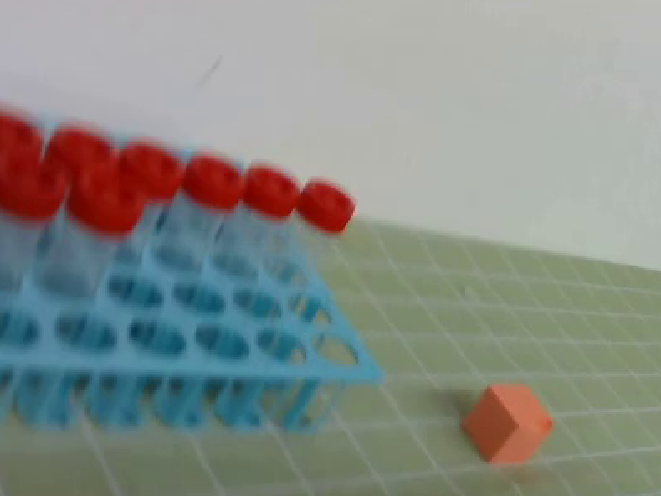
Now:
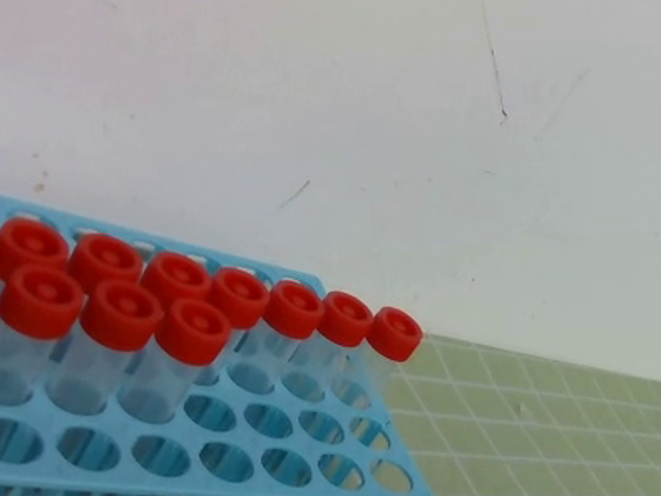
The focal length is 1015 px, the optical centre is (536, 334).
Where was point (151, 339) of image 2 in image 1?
[60, 211]
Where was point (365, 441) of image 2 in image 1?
[305, 317]
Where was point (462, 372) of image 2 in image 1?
[404, 257]
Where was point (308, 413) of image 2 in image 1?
[241, 291]
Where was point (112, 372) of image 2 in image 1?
[24, 248]
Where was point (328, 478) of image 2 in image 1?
[268, 353]
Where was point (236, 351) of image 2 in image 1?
[157, 230]
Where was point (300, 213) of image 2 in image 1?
[217, 91]
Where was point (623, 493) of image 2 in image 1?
[574, 368]
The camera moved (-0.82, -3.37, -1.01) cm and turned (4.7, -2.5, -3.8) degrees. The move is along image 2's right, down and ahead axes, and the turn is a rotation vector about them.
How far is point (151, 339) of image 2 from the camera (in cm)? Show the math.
Match in image 1: (60, 211)
Lens distortion: small
Without the rotation = (60, 211) rotated by (-4.7, 2.5, 3.8) degrees = (123, 267)
Parallax in y = 267 - 339 = -72 px
Pixels from centre = 267 - 334 = -67 px
Depth = (focal length * move down - pixels from centre * move ahead) / parallax = (1015 * (-3.37) - (-67) * (-1.01)) / (-72) = (-3420.55 - 67.67) / (-72) = -3488.22 / (-72) = 48.4 cm
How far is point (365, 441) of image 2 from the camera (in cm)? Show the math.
Match in image 1: (305, 317)
Lens distortion: small
Without the rotation = (305, 317) rotated by (-4.7, 2.5, 3.8) degrees = (350, 386)
Parallax in y = 386 - 441 = -55 px
Pixels from centre = 386 - 334 = 52 px
Depth = (focal length * move down - pixels from centre * move ahead) / parallax = (1015 * (-3.37) - 52 * (-1.01)) / (-55) = (-3420.55 - (-52.52)) / (-55) = -3368.03 / (-55) = 61.2 cm
